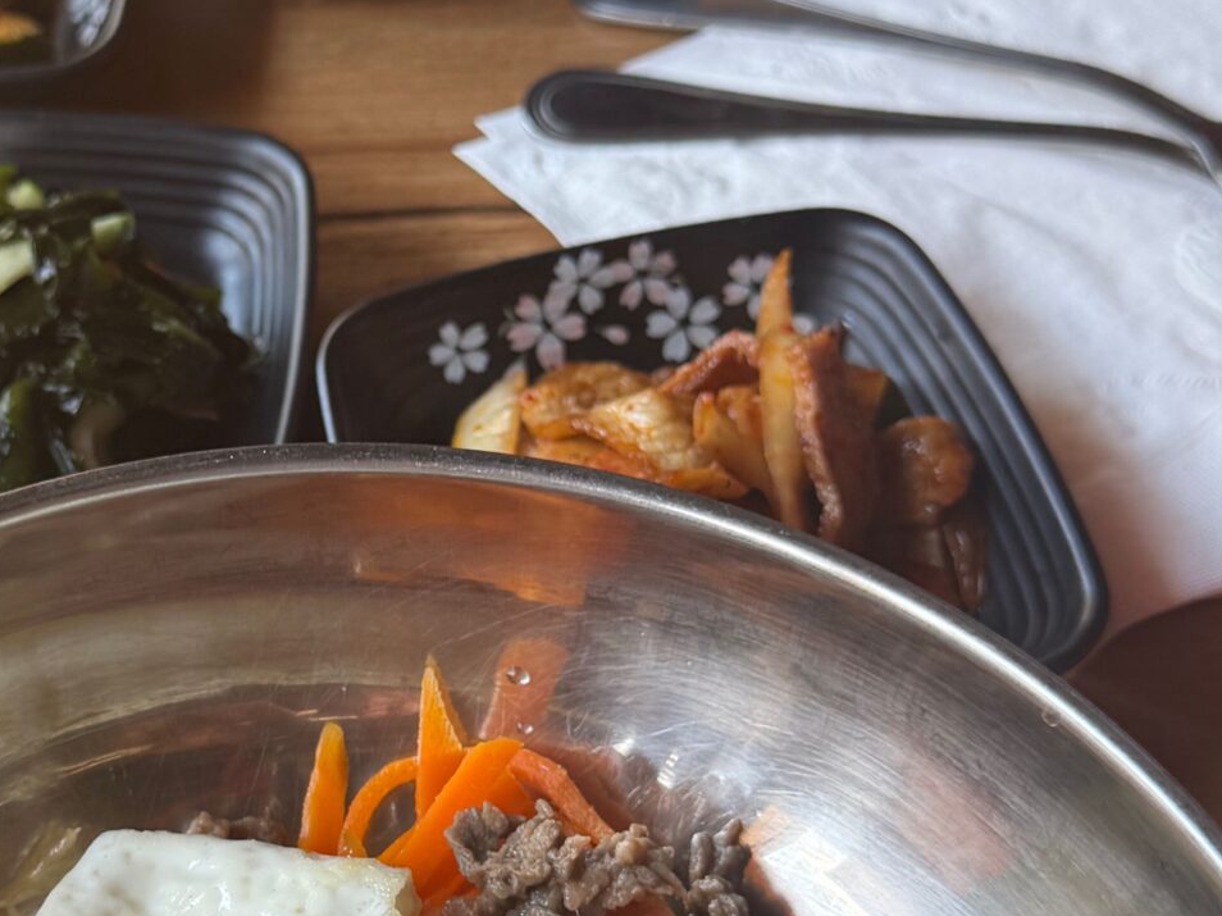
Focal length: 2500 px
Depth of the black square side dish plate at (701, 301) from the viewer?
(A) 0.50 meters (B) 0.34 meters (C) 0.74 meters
(A) 0.50 meters
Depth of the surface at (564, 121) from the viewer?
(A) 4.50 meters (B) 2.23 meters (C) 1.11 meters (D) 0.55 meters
(D) 0.55 meters
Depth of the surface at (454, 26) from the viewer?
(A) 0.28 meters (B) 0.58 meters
(B) 0.58 meters
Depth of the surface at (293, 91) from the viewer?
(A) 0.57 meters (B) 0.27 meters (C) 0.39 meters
(A) 0.57 meters
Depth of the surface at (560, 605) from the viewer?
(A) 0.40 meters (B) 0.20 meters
(A) 0.40 meters
